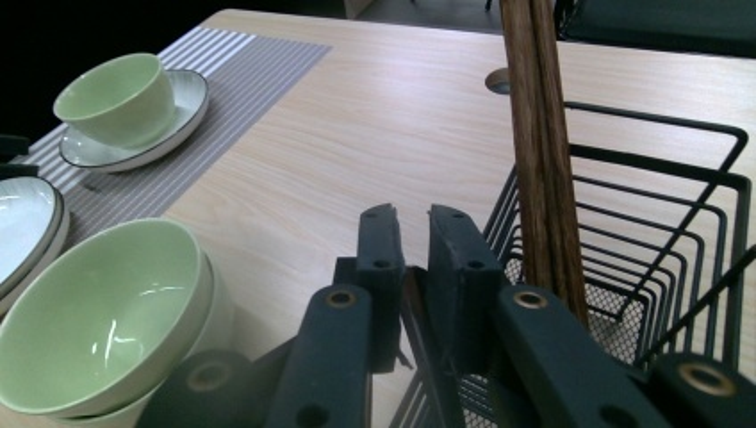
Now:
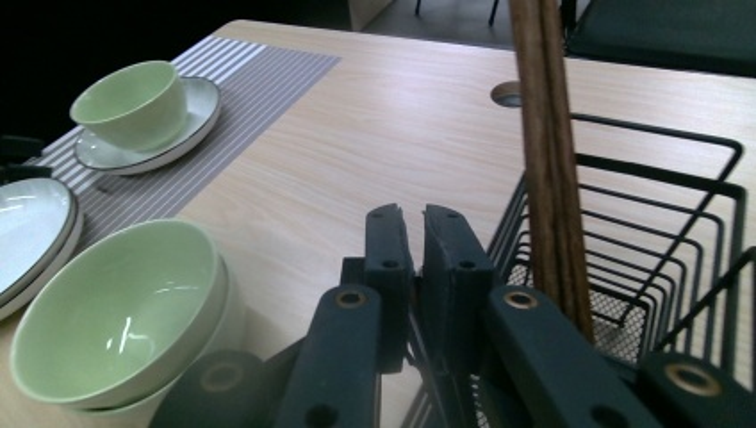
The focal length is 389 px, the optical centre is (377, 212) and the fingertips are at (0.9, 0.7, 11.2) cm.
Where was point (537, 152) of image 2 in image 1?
[528, 144]
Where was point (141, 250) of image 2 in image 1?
[125, 251]
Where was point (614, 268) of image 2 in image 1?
[608, 261]
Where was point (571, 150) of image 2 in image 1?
[564, 141]
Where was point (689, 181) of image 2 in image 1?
[690, 172]
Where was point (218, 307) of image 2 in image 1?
[204, 307]
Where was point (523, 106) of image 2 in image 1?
[513, 94]
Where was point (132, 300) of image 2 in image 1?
[117, 302]
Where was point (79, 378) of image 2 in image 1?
[64, 386]
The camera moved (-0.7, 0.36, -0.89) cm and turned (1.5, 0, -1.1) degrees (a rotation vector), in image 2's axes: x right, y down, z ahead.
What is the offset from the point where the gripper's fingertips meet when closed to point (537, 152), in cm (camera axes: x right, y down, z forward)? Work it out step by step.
Match in image 1: (528, 144)
Lens distortion: small
Corrected for the turn = (528, 144) rotated by (-1.5, 0, 1.1) degrees = (529, 157)
Disparity in x = 529 - 537 = -8 px, too small to triangulate
Estimated depth ≈ 16.5 cm
Right of the camera = (x - centre x) × depth / focal length = (537 - 377) × 16.5 / 389 = 6.8 cm
Down from the camera = (y - centre y) × depth / focal length = (152 - 212) × 16.5 / 389 = -2.5 cm
From the fingertips = (right, down, depth) - fingertips = (6.8, -2.5, 16.5) - (0.9, 0.7, 11.2) = (5.9, -3.2, 5.3) cm
Between the fingers? no
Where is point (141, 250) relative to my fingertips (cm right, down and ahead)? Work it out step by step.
Match in image 1: (125, 251)
Lens distortion: small
Corrected for the turn = (125, 251) rotated by (-1.5, 0, 1.1) degrees = (123, 256)
Disparity in x = 123 - 141 = -18 px
Pixels from centre = 123 - 377 = -254 px
Depth = (focal length × move right - pixels from centre × move ahead) / disparity = (389 × (-0.7) - (-254) × (-0.89)) / (-18) = (-272.3 - 226.06) / (-18) = -498.36 / (-18) = 27.7 cm
Right of the camera = (x - centre x) × depth / focal length = (141 - 377) × 27.7 / 389 = -16.8 cm
Down from the camera = (y - centre y) × depth / focal length = (250 - 212) × 27.7 / 389 = 2.7 cm
From the fingertips = (right, down, depth) - fingertips = (-16.8, 2.7, 27.7) - (0.9, 0.7, 11.2) = (-17.7, 2.0, 16.5) cm
Between the fingers? no
